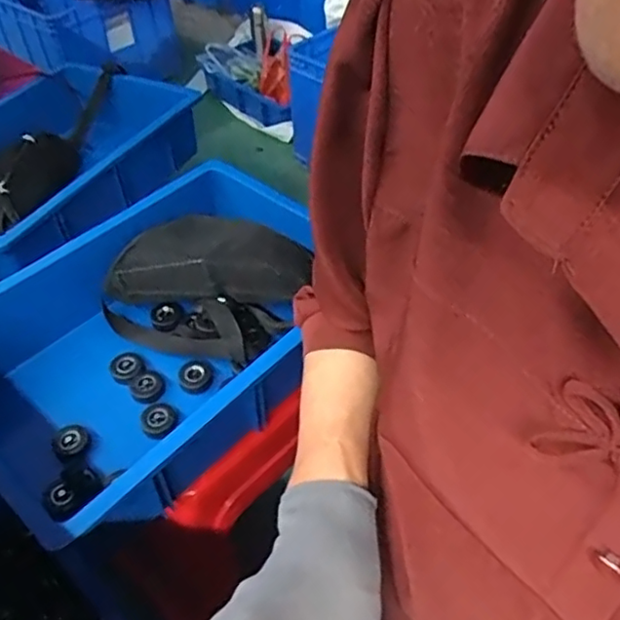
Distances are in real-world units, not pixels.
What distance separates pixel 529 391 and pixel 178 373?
1.703ft

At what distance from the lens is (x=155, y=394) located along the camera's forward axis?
2.247ft

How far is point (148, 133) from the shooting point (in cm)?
93.3

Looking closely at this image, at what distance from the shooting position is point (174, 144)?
39.60 inches

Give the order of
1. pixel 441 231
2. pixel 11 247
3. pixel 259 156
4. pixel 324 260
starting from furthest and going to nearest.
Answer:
1. pixel 259 156
2. pixel 11 247
3. pixel 324 260
4. pixel 441 231

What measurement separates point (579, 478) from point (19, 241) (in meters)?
0.736

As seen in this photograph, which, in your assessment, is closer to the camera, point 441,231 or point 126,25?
point 441,231

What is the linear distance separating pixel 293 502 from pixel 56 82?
0.990 metres

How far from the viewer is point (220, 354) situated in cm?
69.5

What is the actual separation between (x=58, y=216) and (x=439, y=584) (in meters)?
0.689

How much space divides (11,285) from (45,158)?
45.6 centimetres

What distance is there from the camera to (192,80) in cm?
222.2

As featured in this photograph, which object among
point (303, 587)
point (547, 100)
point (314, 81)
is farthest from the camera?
point (314, 81)

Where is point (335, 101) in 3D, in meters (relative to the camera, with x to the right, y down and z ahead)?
(0.013, -0.103, 0.301)

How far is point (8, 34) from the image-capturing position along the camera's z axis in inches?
80.04

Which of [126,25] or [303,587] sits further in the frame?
[126,25]

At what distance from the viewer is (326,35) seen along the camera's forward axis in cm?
168.6

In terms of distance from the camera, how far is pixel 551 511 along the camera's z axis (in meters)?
0.248

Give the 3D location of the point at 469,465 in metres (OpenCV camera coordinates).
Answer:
(0.071, 0.069, 0.272)

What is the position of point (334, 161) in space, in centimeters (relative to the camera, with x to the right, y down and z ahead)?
(1.3, -7.9, 32.6)

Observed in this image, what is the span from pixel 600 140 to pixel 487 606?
0.223m

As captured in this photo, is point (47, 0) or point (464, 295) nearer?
point (464, 295)

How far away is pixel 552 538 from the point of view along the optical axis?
0.249 metres
